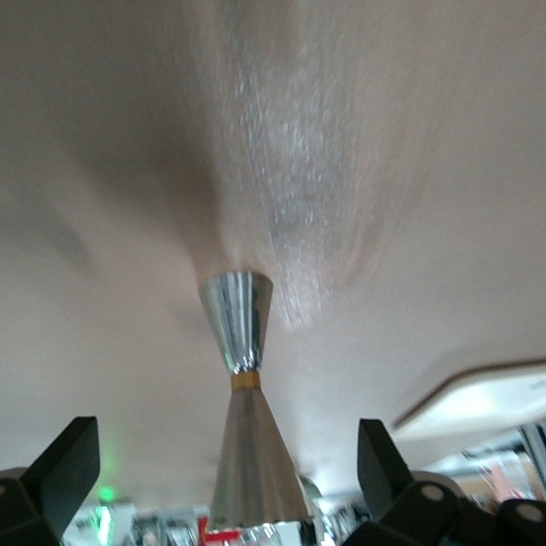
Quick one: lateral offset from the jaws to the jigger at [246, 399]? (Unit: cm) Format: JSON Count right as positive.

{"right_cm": 0.6}

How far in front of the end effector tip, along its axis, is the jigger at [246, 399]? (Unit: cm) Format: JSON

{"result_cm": 4.0}

